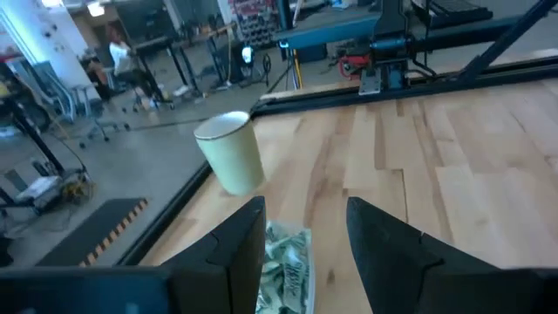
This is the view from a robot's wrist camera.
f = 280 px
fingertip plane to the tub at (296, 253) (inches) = 5
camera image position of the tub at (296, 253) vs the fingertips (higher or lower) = lower
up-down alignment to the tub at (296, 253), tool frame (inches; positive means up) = -5
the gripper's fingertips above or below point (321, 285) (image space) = above
